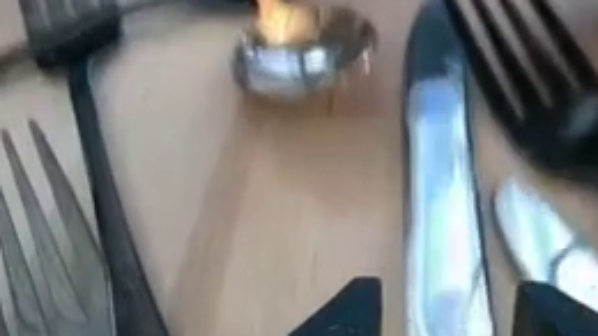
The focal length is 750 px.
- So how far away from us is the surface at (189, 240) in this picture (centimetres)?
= 16.3
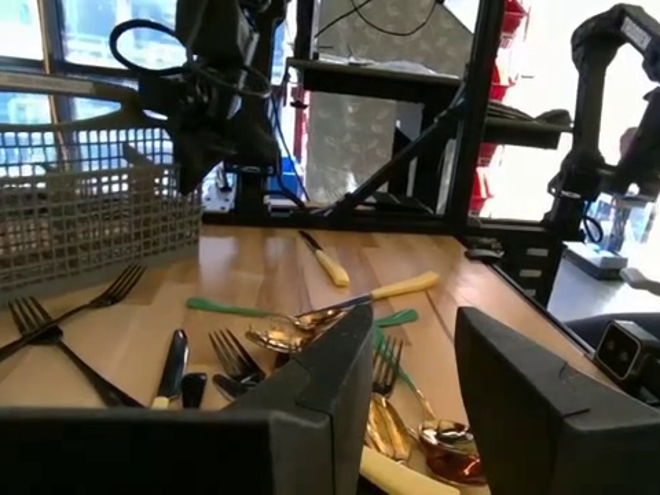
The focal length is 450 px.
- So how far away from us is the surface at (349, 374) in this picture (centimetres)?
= 6.9
